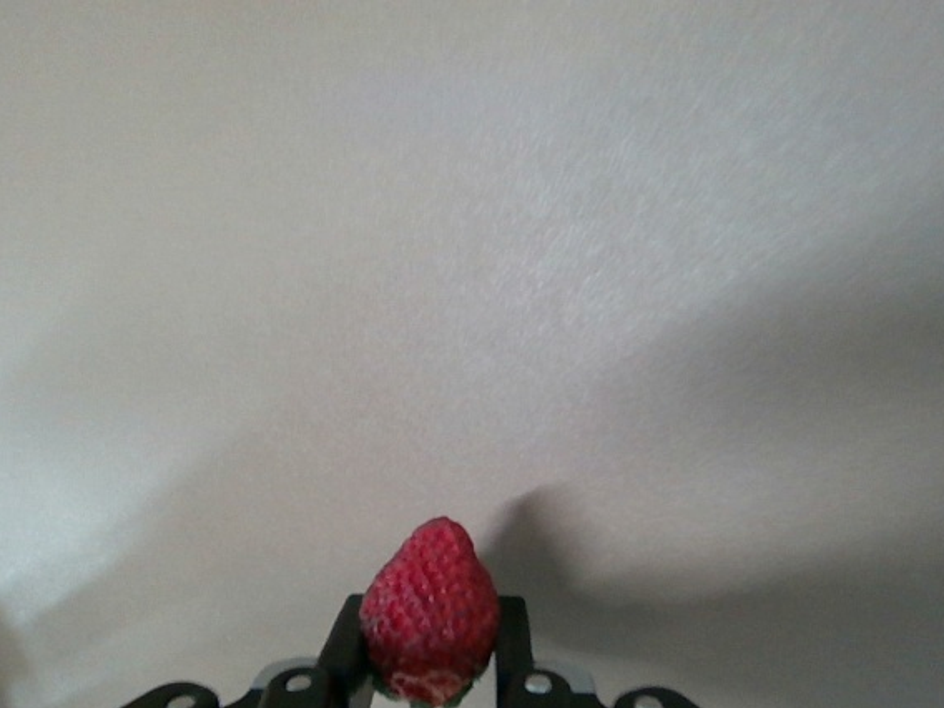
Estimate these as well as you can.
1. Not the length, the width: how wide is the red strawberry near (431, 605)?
0.028 meters
